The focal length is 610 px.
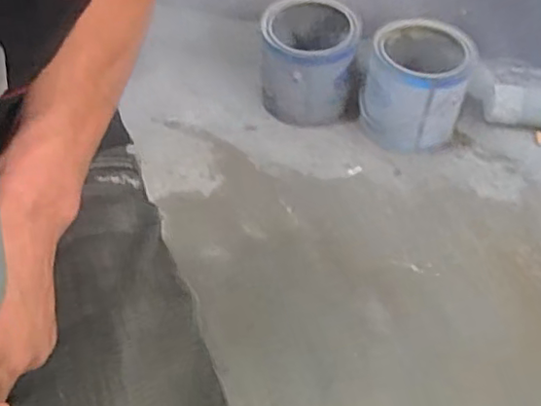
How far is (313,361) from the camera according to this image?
29.54 inches

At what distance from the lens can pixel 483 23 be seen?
1.040 metres

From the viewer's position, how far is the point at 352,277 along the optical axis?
32.96 inches

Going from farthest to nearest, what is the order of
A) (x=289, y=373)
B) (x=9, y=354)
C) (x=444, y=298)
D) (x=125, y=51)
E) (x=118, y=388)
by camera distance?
(x=444, y=298) → (x=289, y=373) → (x=125, y=51) → (x=118, y=388) → (x=9, y=354)

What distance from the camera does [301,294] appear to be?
82.4cm

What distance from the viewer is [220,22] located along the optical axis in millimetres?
1097

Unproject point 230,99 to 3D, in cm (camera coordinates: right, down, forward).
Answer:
(-7.1, -18.1, 107.2)

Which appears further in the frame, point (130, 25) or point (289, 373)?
point (289, 373)

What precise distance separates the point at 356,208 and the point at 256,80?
1.015 ft

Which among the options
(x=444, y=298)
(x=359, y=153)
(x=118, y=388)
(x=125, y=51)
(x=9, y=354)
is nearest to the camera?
(x=9, y=354)

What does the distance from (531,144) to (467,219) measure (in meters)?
0.231

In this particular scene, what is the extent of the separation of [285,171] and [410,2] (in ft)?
1.166

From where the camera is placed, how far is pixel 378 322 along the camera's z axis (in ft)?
2.620

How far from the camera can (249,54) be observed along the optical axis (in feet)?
3.530

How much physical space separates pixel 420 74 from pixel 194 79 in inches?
15.93

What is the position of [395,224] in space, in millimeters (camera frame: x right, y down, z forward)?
(183, 31, 901)

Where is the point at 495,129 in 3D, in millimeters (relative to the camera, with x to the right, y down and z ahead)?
(380, -125, 1033)

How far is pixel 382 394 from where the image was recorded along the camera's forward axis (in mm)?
731

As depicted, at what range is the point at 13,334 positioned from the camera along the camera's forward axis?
0.315m

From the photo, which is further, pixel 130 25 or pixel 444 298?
pixel 444 298

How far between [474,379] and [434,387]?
5.2cm

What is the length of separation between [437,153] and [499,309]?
28.5 cm

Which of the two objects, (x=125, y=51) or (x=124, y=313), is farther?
(x=125, y=51)
